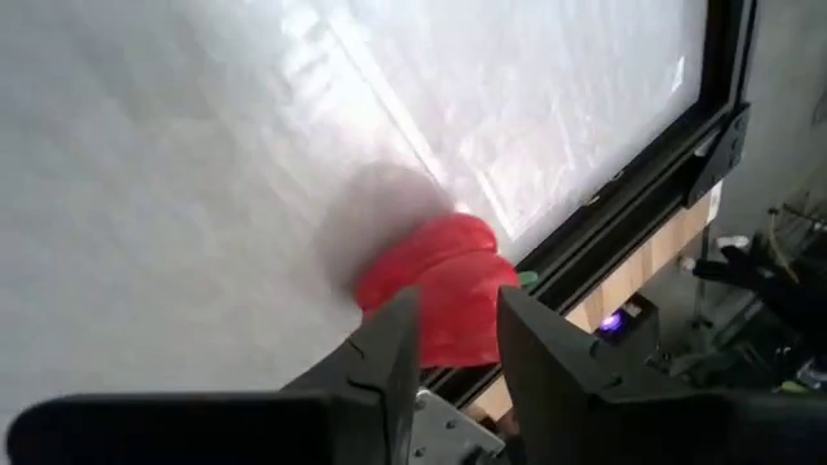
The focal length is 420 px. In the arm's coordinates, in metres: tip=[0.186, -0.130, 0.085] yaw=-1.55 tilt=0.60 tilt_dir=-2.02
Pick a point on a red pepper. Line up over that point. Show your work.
Red pepper: at (446, 262)
Going straight down, the gripper lands at: (329, 168)
Offset right in the image ~ 0.030 m
Offset up in the image ~ -0.032 m
Image right, in the arm's axes = (cos(yaw), sin(yaw)) = (cos(-1.55), sin(-1.55)) = (0.021, -1.000)
Image up, in the arm's axes = (-sin(yaw), cos(yaw)) = (1.000, 0.021)
Move = offset right * image right + offset up * image up = 0.030 * (0.021, -1.000) + (-0.032) * (1.000, 0.021) = (-0.031, -0.031) m
New position = tip + move = (0.186, -0.130) + (-0.031, -0.031) = (0.155, -0.161) m
Length of the move = sqrt((-0.031)**2 + (-0.031)**2) = 0.044 m
Lined up already (within 0.02 m)? 0.044 >= 0.02, so no
